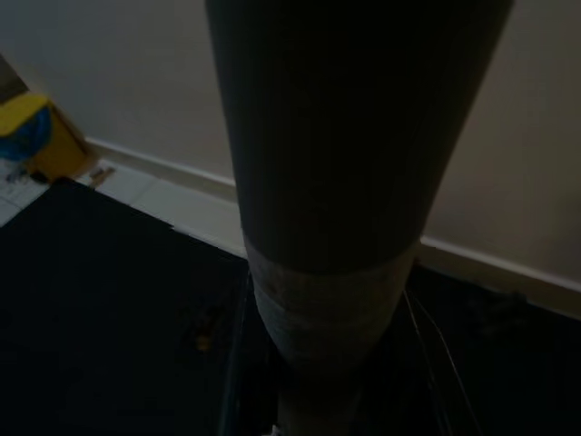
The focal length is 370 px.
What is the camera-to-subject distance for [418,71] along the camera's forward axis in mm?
42

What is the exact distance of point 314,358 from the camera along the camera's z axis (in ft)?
0.20

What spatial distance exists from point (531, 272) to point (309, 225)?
869mm

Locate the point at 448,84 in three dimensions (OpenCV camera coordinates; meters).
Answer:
(0.019, -0.016, 0.043)

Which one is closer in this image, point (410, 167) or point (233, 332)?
point (410, 167)

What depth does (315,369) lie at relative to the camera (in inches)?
2.55

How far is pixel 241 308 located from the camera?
0.235 ft

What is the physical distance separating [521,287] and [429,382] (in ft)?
2.86

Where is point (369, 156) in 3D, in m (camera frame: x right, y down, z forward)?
(0.010, -0.007, 0.046)

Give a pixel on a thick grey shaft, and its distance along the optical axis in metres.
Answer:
[341,200], 0.049 metres

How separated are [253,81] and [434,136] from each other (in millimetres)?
24

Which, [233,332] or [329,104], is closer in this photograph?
[329,104]

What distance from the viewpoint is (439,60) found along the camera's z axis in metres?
0.04

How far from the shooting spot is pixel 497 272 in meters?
0.79

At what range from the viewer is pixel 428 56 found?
41 millimetres

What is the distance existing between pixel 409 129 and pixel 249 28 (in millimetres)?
23

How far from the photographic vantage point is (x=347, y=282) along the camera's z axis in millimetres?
55
